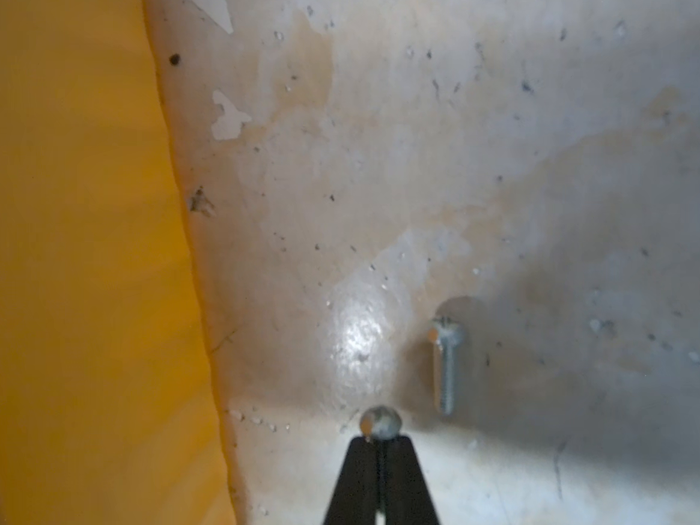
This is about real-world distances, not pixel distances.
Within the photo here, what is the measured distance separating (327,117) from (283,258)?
36 mm

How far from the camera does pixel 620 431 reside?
96 mm

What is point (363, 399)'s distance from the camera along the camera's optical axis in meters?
0.113

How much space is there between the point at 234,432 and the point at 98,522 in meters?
0.049

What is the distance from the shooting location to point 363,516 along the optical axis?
74mm

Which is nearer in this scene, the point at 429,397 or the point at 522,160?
the point at 522,160

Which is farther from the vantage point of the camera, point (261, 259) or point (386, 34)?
point (261, 259)

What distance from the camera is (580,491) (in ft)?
0.338

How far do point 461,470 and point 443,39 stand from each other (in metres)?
0.100

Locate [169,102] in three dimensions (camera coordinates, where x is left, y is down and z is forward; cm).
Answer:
(4.7, -4.0, 10.5)

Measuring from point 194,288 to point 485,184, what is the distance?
82 millimetres

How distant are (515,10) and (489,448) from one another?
97 mm

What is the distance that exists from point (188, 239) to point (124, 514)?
0.196ft

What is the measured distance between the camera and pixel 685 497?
9.7 centimetres

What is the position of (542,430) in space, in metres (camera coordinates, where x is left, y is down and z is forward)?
(-0.047, 0.038, 0.101)

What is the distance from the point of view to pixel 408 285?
0.330 ft

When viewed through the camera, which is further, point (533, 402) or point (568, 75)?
point (533, 402)

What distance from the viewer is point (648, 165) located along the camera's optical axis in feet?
0.264

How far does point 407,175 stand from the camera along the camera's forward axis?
9.4cm

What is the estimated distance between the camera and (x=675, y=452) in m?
0.095

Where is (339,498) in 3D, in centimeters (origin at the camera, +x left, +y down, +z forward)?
(0.2, 4.1, 7.8)
